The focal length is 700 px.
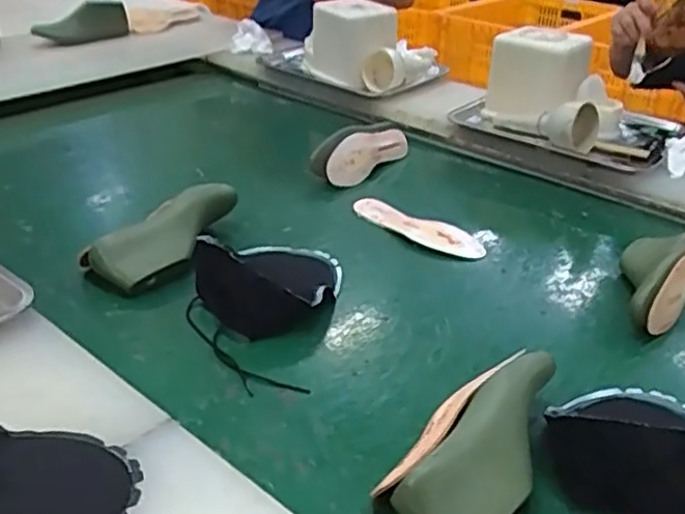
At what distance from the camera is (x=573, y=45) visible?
1284 mm

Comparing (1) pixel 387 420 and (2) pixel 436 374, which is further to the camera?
(2) pixel 436 374

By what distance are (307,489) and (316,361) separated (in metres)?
0.192

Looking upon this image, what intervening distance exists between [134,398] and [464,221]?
689 millimetres

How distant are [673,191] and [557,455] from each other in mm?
707

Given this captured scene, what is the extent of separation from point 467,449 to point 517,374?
0.098 metres

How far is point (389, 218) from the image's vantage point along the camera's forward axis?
1090 millimetres

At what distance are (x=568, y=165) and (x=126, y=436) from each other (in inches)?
36.61

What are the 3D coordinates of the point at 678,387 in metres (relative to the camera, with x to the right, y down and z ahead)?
(0.373, 0.144, 0.768)

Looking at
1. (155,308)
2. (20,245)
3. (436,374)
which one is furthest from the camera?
(20,245)

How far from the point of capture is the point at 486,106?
1.383 meters

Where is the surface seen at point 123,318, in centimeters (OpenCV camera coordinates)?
(-28.8, 8.1, 92.1)

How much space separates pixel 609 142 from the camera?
1267 mm

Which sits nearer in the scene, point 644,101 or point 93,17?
point 93,17

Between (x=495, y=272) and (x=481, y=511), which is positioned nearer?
(x=481, y=511)

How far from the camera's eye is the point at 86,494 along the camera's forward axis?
56.3 centimetres

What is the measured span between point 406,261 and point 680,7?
0.877 m

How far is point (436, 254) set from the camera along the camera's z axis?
1.021m

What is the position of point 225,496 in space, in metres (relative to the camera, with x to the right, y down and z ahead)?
(-0.096, 0.197, 0.572)

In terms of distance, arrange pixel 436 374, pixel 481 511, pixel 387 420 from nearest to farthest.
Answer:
pixel 481 511 < pixel 387 420 < pixel 436 374

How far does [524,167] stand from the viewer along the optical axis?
50.62 inches

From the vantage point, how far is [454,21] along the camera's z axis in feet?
8.102

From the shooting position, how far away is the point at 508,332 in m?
0.868
